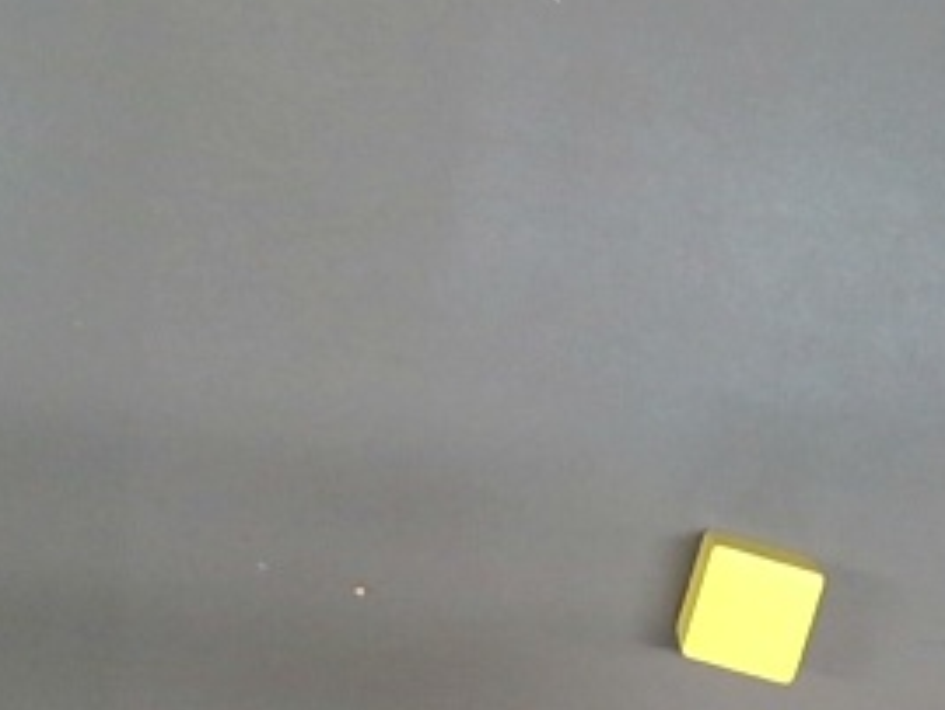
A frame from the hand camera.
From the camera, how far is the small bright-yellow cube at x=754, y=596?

approximately 56.9 cm

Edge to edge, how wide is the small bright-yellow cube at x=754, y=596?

approximately 5.4 cm

